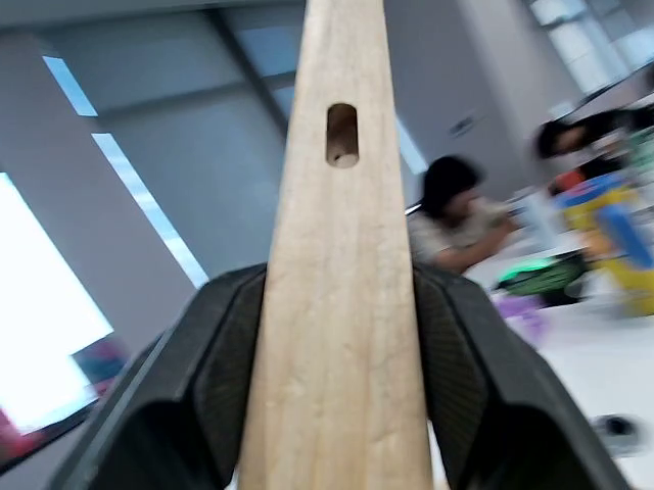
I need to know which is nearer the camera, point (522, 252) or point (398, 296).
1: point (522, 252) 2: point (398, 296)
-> 2
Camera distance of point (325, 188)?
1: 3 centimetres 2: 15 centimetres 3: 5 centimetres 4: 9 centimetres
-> 4
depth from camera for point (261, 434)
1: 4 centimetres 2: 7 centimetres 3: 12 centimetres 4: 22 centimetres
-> 2
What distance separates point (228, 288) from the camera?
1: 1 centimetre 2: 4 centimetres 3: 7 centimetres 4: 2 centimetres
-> 3
